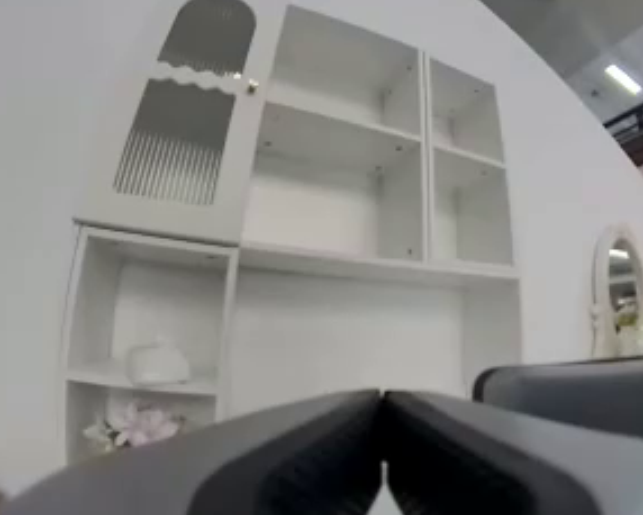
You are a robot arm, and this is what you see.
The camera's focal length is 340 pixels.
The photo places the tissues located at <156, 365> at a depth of 54.2 centimeters.
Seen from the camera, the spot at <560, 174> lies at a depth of 134.4 centimeters.
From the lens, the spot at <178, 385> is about 56.0 centimeters away.
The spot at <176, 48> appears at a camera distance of 63.3 centimeters.
